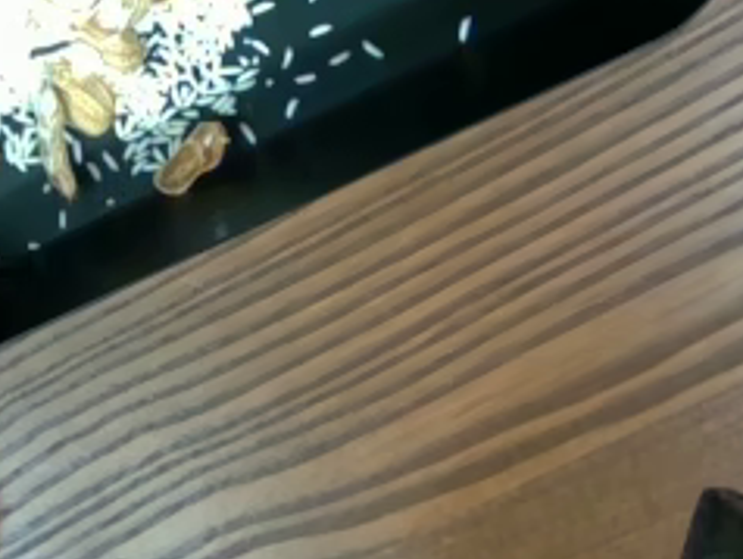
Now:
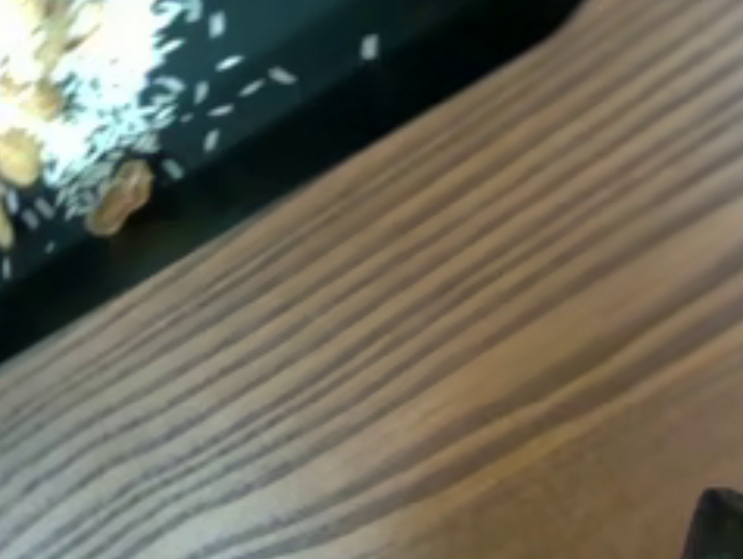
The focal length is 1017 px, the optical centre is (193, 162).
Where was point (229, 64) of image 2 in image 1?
[319, 31]
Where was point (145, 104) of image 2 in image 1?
[228, 64]
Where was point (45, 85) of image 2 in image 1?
[129, 34]
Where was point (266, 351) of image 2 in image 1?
[317, 328]
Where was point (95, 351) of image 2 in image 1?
[141, 313]
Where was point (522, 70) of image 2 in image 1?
[612, 67]
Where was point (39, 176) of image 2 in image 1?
[110, 127]
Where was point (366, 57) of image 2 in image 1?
[460, 39]
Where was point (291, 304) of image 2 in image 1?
[348, 282]
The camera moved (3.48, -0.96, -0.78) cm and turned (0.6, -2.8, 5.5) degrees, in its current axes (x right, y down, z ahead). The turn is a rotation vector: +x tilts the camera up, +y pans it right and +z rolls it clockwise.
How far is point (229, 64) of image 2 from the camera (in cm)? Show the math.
In image 1: (319, 31)
Lens distortion: small
With the camera's turn undone = (319, 31) rotated by (-0.6, 2.8, -5.5) degrees = (357, 27)
Parallax in x = 357 - 229 = 128 px
Pixels from centre = 357 - 193 = 164 px
Depth = (focal length · move right - pixels from centre · move ahead) / parallax = (1017 · 3.48 - 164 · (-0.78)) / 128 = (3539.16 - (-127.92)) / 128 = 3667.08 / 128 = 28.6 cm
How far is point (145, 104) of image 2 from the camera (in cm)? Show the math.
In image 1: (228, 64)
Lens distortion: small
With the camera's turn undone = (228, 64) rotated by (-0.6, 2.8, -5.5) degrees = (269, 69)
Parallax in x = 269 - 145 = 124 px
Pixels from centre = 269 - 193 = 76 px
Depth = (focal length · move right - pixels from centre · move ahead) / parallax = (1017 · 3.48 - 76 · (-0.78)) / 124 = (3539.16 - (-59.28)) / 124 = 3598.44 / 124 = 29.0 cm
